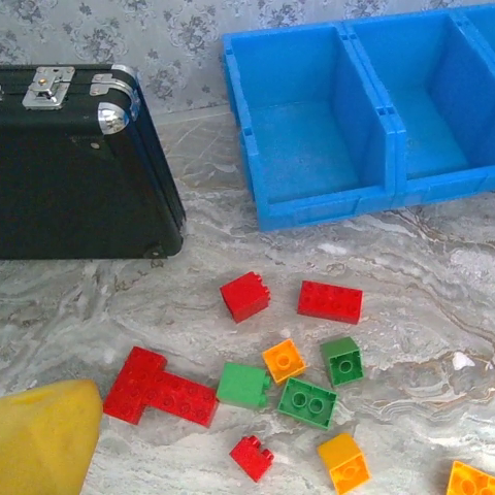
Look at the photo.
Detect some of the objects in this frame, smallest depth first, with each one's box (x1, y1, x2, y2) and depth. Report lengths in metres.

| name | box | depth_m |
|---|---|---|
| red toy brick | [230, 436, 273, 483] | 0.333 |
| orange toy brick | [318, 433, 370, 495] | 0.338 |
| green toy brick | [217, 363, 271, 408] | 0.360 |
| red toy brick | [103, 346, 218, 427] | 0.372 |
| green toy brick | [277, 377, 337, 430] | 0.374 |
| green toy brick | [321, 337, 364, 387] | 0.384 |
| orange toy brick | [262, 339, 306, 385] | 0.391 |
| red toy brick | [221, 272, 270, 323] | 0.405 |
| red toy brick | [298, 280, 363, 324] | 0.414 |
| blue plastic bin | [224, 24, 397, 230] | 0.553 |

